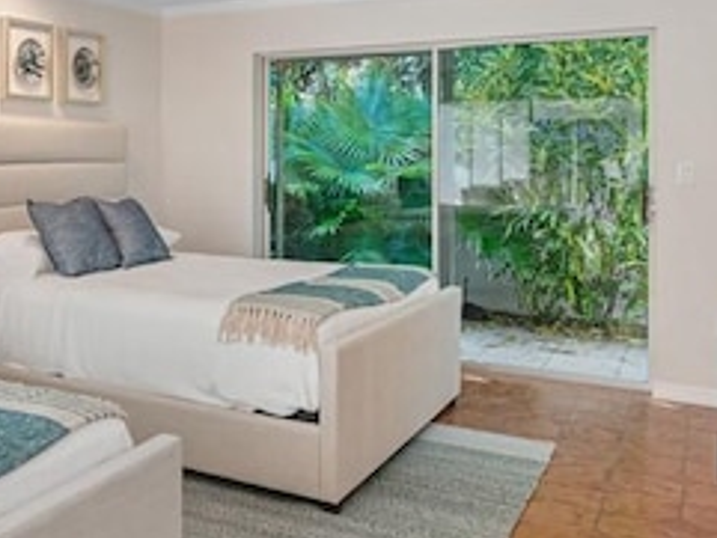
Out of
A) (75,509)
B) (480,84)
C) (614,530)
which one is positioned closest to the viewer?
(75,509)

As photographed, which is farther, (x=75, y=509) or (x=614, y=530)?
(x=614, y=530)

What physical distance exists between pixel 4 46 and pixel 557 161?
3192mm

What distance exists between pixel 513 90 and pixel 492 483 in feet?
8.29

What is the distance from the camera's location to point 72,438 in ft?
6.28

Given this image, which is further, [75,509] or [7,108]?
[7,108]

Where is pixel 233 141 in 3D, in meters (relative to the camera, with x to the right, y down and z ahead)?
(-0.86, -0.87, 5.84)

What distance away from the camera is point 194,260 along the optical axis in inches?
188

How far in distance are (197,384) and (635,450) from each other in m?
1.97

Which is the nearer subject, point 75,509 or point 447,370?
point 75,509

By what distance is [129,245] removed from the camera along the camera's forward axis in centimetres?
446

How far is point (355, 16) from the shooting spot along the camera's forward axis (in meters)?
5.45

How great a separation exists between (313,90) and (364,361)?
9.51 ft

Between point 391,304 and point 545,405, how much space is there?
1.30m

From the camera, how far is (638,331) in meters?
5.54

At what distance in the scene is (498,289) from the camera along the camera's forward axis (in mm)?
5697

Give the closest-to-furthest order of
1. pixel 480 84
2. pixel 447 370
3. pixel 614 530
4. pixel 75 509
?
pixel 75 509, pixel 614 530, pixel 447 370, pixel 480 84

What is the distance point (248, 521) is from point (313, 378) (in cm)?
55

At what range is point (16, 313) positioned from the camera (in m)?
3.78

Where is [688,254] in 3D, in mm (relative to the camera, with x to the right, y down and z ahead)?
(1640, -102, 5018)

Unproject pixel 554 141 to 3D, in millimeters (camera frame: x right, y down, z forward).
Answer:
(1073, -751, 5336)

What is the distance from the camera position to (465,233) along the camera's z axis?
5.63 m

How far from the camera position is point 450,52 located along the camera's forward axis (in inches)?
214
